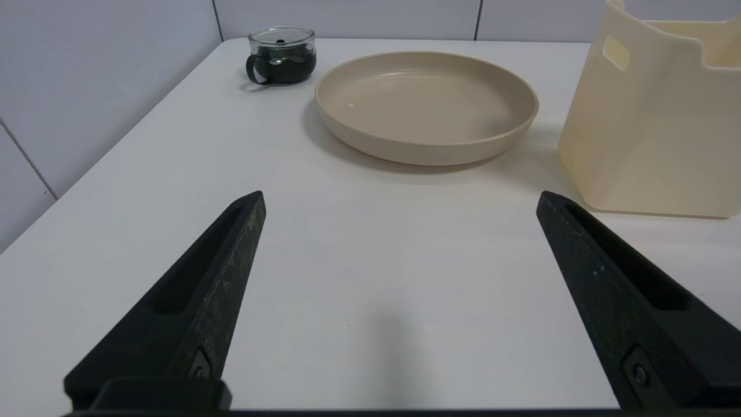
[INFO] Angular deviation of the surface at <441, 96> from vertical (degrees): 87
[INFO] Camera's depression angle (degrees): 41
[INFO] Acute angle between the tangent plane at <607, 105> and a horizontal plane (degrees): 87
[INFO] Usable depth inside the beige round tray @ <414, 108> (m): 0.028
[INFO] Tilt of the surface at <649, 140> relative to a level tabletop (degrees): 88
